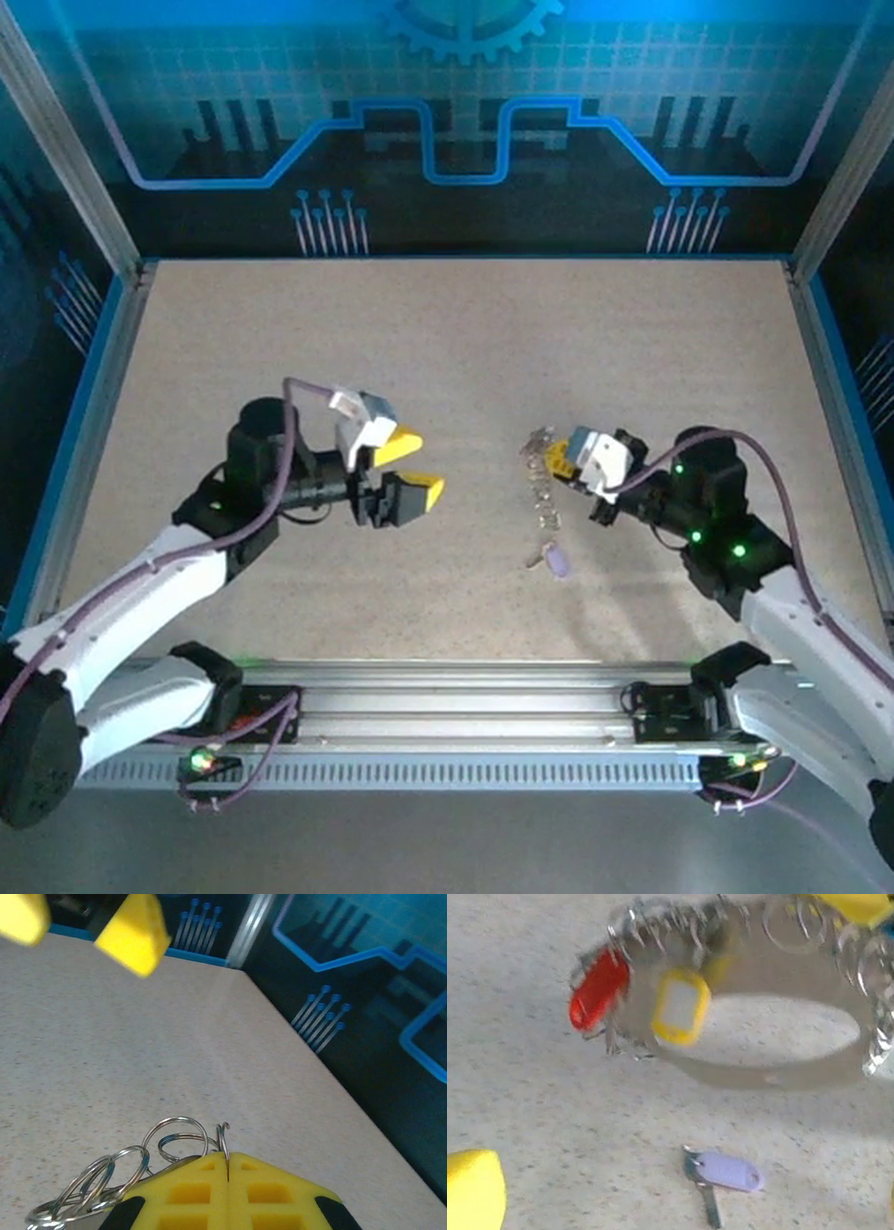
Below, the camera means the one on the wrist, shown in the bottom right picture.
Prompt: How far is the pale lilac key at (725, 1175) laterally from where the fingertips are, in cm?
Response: Right: 1.9 centimetres

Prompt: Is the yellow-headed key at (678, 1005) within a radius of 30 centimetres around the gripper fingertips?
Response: Yes

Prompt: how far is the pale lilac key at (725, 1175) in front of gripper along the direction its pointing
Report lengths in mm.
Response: 186 millimetres

